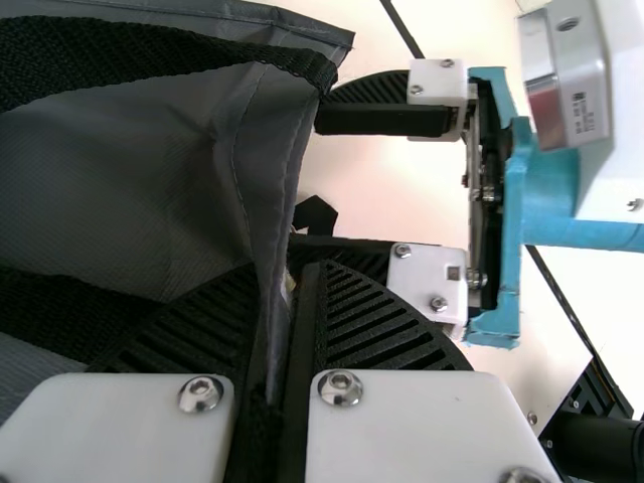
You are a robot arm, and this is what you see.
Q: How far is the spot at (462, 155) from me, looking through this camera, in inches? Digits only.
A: 17.5
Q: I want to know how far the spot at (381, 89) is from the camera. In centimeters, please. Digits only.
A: 19.8
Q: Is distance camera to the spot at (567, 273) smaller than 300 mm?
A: No.
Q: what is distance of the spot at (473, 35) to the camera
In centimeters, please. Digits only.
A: 52.8
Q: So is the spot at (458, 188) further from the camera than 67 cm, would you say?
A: No.
